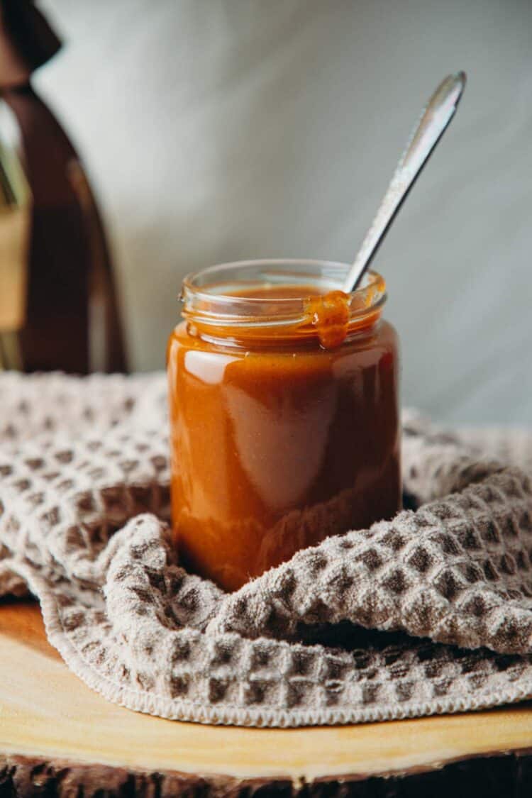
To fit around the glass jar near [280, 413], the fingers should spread 7.1 cm.
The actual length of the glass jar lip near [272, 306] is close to 6.6 cm.
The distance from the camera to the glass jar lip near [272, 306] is 42.9 cm.
